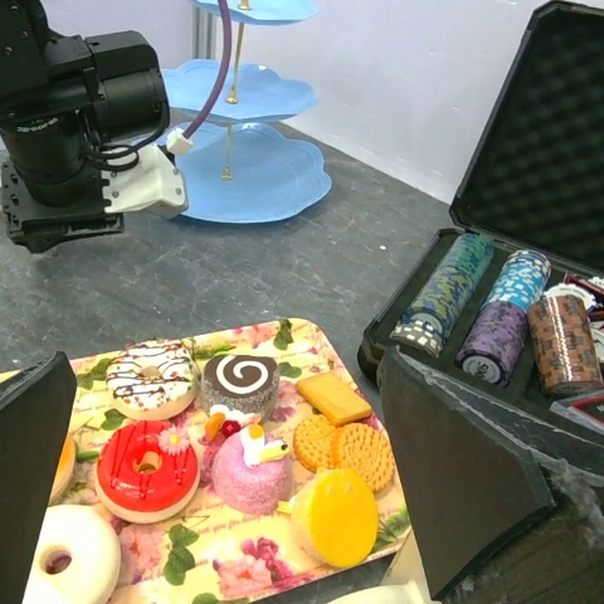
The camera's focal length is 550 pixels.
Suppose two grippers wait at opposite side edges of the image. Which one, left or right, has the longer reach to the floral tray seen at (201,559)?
Right.
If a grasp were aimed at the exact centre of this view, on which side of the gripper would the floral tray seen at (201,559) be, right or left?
Left.
